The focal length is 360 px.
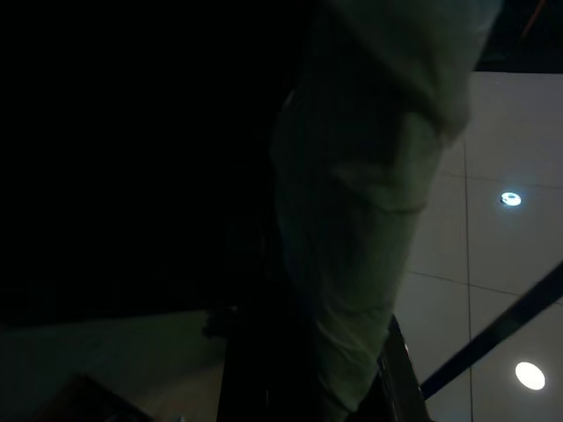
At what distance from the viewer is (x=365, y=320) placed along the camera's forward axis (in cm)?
5.9

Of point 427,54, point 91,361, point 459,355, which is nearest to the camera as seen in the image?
point 427,54

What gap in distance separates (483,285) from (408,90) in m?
1.04

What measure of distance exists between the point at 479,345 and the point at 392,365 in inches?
15.15

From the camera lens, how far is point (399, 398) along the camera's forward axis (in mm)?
63

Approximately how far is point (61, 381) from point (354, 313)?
104.8 cm

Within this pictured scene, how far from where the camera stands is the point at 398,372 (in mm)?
67

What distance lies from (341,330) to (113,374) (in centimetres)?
97.5

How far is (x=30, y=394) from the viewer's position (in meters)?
0.84

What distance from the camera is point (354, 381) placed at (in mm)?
62

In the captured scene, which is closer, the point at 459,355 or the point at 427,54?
the point at 427,54

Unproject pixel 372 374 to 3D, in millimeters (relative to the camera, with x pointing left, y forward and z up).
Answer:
(-15, 62, -29)

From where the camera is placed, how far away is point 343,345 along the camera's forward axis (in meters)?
0.06

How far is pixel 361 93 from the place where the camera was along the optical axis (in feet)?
0.19

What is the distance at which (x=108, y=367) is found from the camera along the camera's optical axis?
86.7cm

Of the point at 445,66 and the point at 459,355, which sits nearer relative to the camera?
the point at 445,66

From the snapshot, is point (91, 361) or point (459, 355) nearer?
point (459, 355)

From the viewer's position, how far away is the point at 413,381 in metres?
0.07

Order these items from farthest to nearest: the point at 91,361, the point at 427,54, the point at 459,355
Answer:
the point at 91,361 > the point at 459,355 > the point at 427,54

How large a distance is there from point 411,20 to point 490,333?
1.313 ft

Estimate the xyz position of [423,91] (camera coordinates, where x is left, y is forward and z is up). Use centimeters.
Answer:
(-2.1, 5.3, 1.7)

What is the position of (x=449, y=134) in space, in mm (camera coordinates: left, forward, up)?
(-26, 57, 12)

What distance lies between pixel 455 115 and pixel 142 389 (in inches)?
37.65
